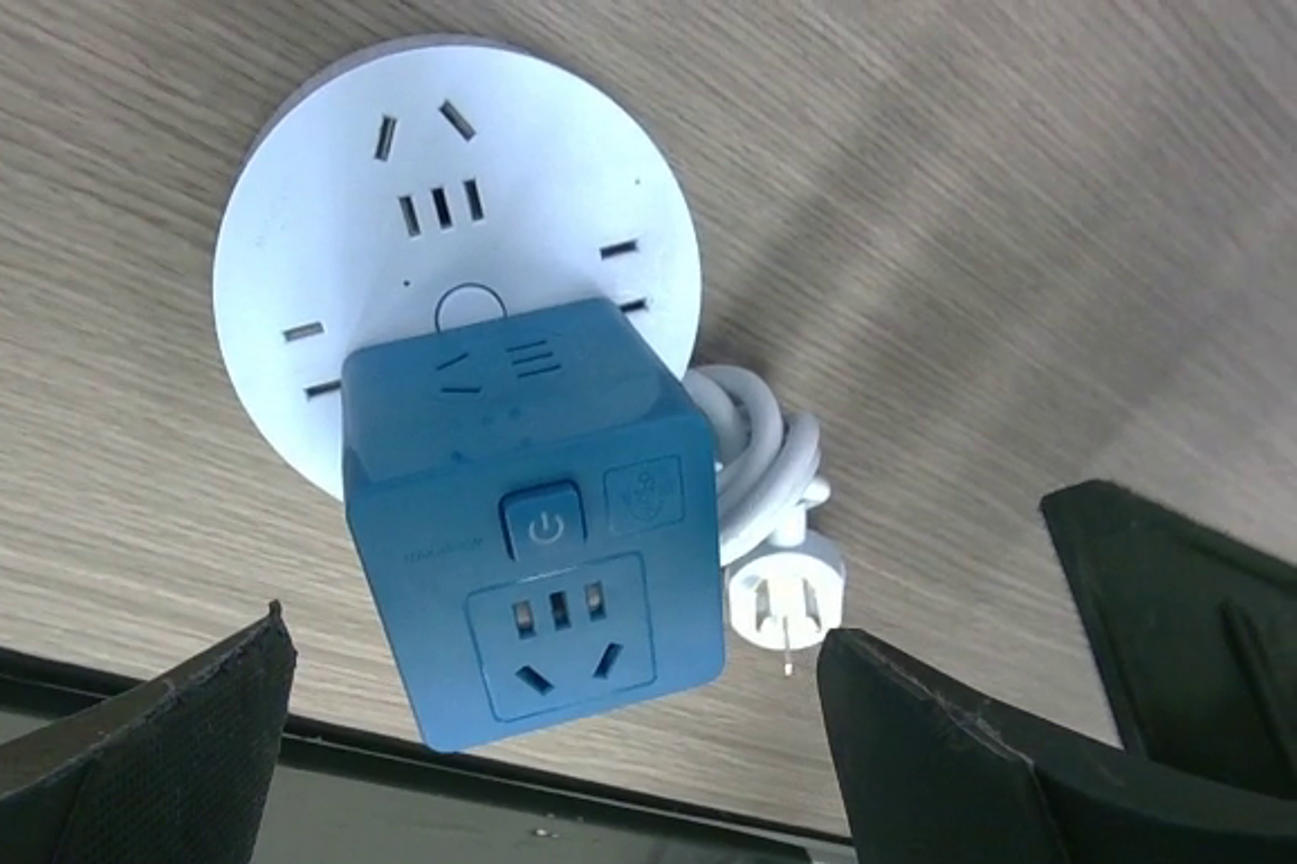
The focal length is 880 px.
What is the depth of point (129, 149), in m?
0.18
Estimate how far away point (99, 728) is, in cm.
10.0
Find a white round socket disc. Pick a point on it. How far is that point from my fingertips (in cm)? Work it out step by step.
Where the fingertips would meet: at (561, 651), depth ~ 14.9 cm
White round socket disc: at (344, 225), depth ~ 16.8 cm
Ahead = object depth - fingertip depth = 16.8 - 14.9 = 1.9 cm
Right of the fingertips ~ -4.2 cm
Down from the fingertips ~ -7.9 cm
Distance = sqrt(ahead**2 + right**2 + down**2) = sqrt(1.9**2 + (-4.2)**2 + (-7.9)**2) = 9.1 cm
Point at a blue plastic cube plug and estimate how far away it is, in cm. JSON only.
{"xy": [535, 562], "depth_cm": 14.6}
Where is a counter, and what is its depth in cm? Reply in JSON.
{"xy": [1028, 180], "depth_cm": 23.3}
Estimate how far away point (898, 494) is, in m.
0.28
